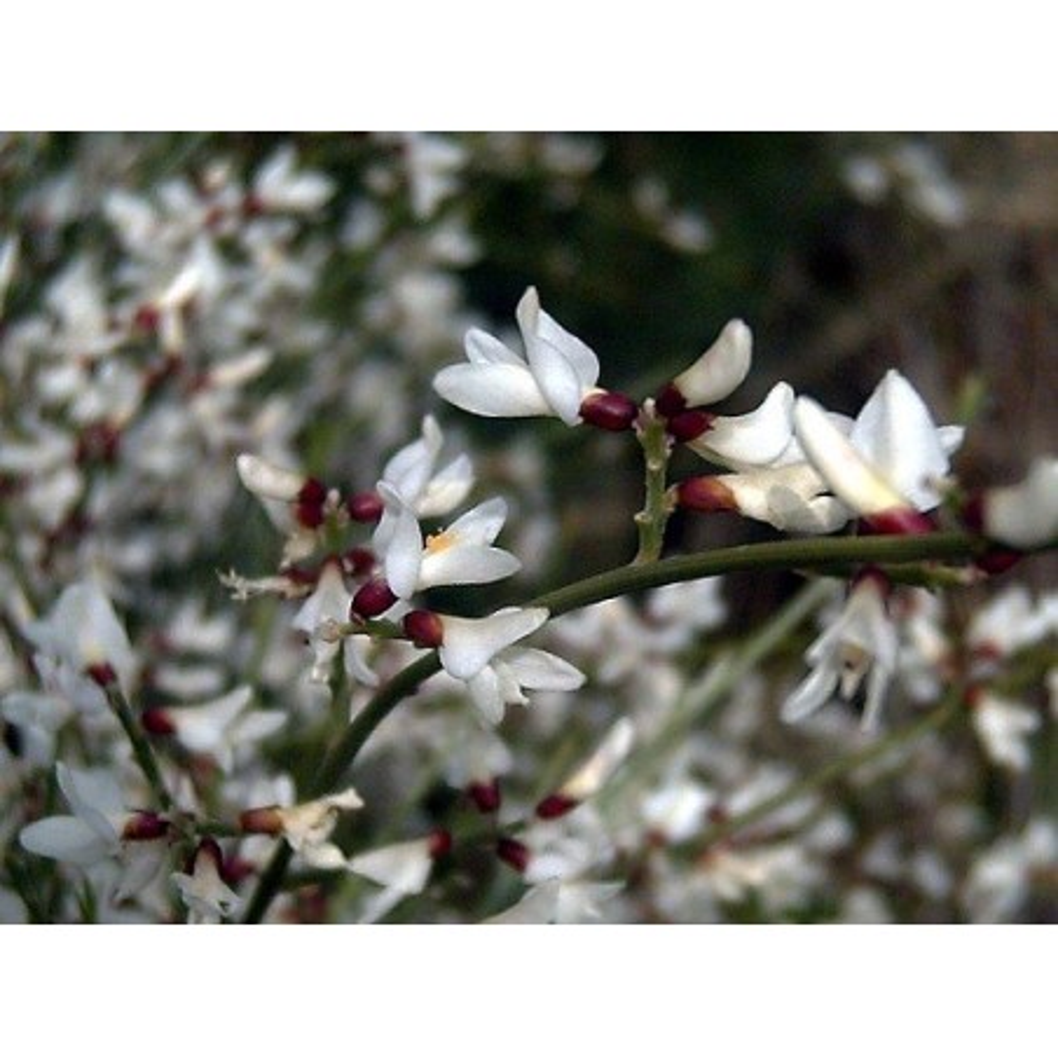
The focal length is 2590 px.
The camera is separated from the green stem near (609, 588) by 0.175m.
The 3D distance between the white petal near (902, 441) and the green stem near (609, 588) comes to 0.022m.
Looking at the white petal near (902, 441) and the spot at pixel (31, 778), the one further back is the spot at pixel (31, 778).
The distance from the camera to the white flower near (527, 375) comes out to 0.185m.
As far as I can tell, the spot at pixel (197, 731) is 0.223m from the camera.
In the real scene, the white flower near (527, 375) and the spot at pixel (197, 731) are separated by 0.055m, point to point.
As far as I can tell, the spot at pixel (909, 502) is 0.173m from the camera.
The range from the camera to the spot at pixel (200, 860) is 0.198m.
